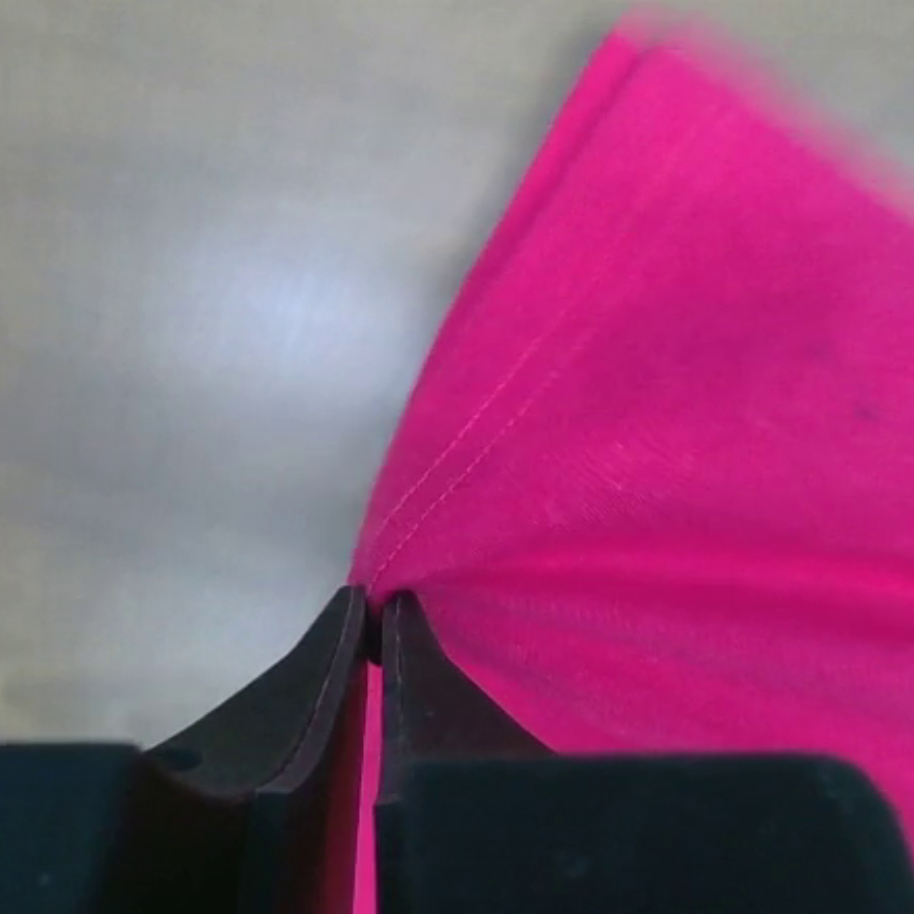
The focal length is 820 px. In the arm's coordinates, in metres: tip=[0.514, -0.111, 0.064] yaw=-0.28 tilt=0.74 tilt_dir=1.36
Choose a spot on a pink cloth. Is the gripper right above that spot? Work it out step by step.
Pink cloth: pixel (726, 478)
Where the gripper would land: (395, 563)
Gap right in the image ≈ 0.069 m
Gap up in the image ≈ 0.022 m
Image right, in the arm's axes = (cos(yaw), sin(yaw)) = (cos(-0.28), sin(-0.28)) = (0.961, -0.276)
Image up, in the arm's axes = (-sin(yaw), cos(yaw)) = (0.276, 0.961)
Move = gap right × image right + gap up × image up = 0.069 × (0.961, -0.276) + 0.022 × (0.276, 0.961) = (0.072, 0.002) m
Target = tip + move = (0.514, -0.111) + (0.072, 0.002) = (0.586, -0.109) m
Length of the move = √(0.072² + 0.002²) = 0.072 m
Lined up (within 0.02 m)? 0.072 ≥ 0.02, so no
